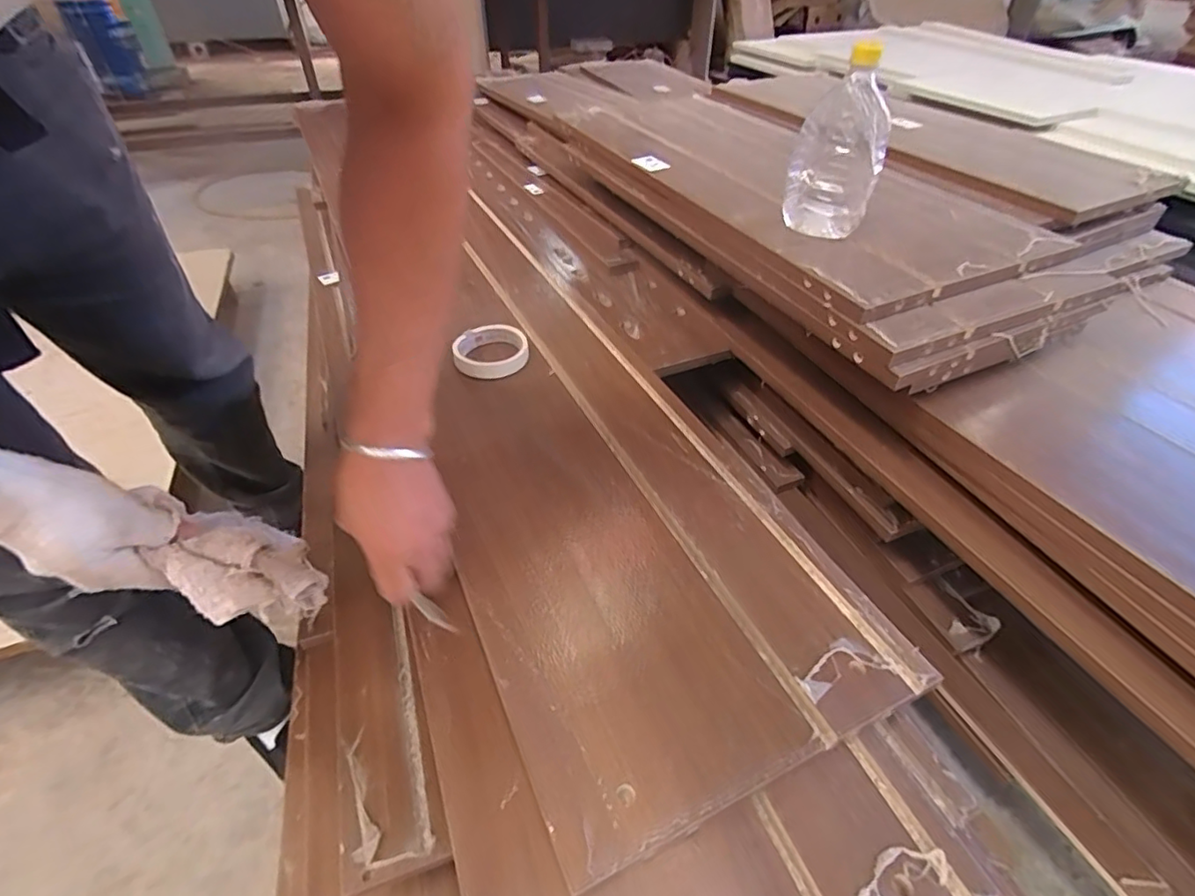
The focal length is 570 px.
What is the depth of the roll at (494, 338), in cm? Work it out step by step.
Edges: (451, 351), (529, 351)
True size ~ 10.1 cm
Size in the image = 529 - 451 = 78 px
Depth = focal length * true size / size in the image = 570 * 10.1 / 78 = 73.8 cm
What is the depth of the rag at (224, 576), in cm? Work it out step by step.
Edges: (141, 556), (308, 548)
True size ~ 12.7 cm
Size in the image = sqrt((308 - 141)**2 + (556 - 548)**2) = 167 px
Depth = focal length * true size / size in the image = 570 * 12.7 / 167 = 43.3 cm
